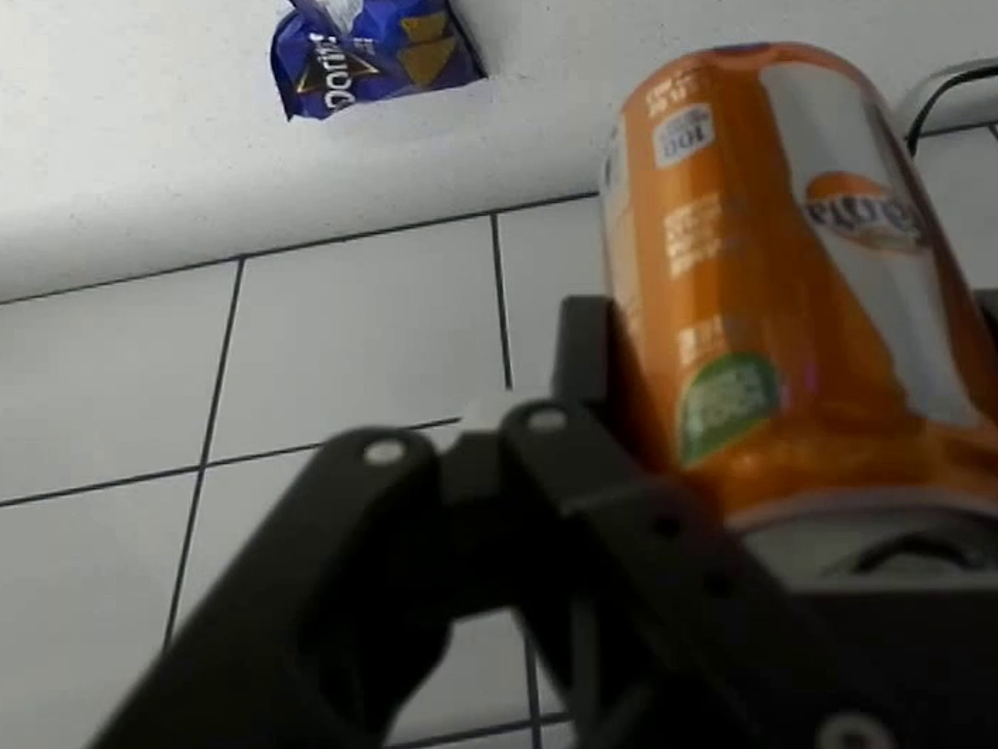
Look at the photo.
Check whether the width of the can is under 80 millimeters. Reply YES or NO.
YES

